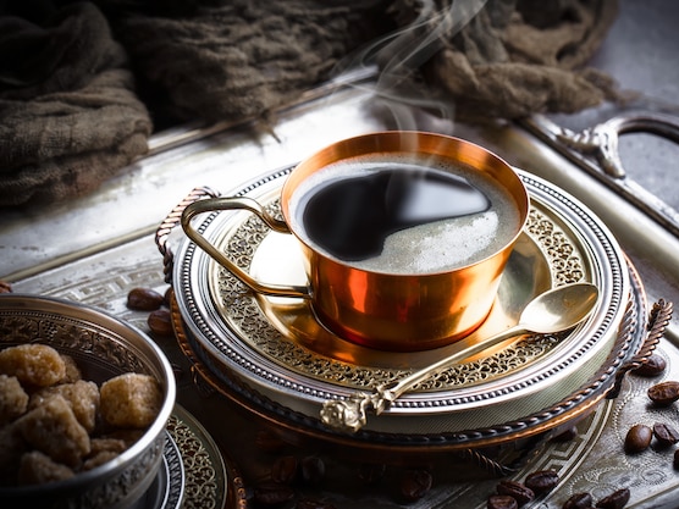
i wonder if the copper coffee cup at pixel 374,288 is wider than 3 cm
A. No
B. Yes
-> B
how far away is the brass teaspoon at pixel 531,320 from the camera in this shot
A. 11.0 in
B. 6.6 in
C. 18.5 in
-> C
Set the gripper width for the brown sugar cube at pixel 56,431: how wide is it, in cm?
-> 2.0 cm
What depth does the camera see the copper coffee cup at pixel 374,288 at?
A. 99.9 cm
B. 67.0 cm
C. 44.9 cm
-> C
